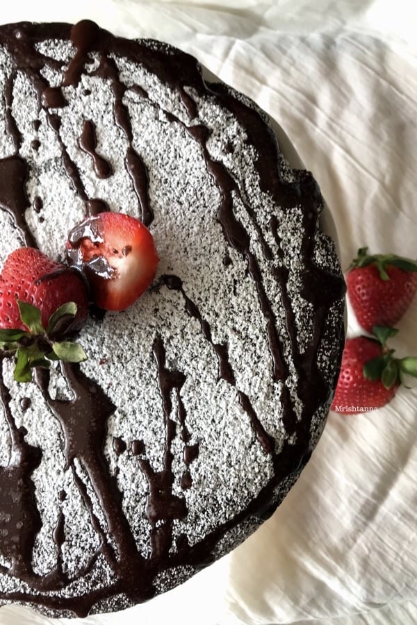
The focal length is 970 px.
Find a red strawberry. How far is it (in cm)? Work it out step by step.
Pixel: (113, 257)
Endpoints: (95, 215), (133, 303)
Size in the image = sqrt((133 - 95)**2 + (303 - 215)**2) = 96 px
Real size ~ 3.5 cm
Distance from the camera = focal length * real size / size in the image = 970 * 3.5 / 96 = 35.4 cm
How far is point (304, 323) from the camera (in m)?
0.373
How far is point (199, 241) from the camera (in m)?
0.375
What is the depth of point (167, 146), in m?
0.378
